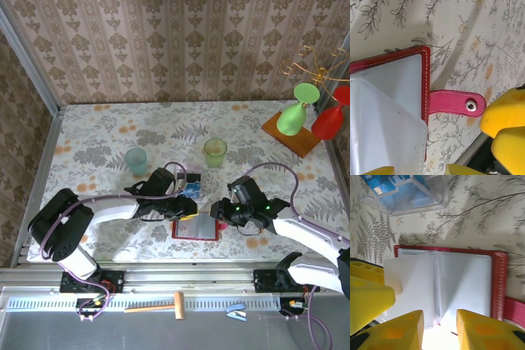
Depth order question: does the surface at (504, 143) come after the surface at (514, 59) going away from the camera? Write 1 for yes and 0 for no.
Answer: 0
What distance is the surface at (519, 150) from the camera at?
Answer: About 0.112 metres
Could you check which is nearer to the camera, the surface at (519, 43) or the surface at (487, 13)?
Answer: The surface at (487, 13)
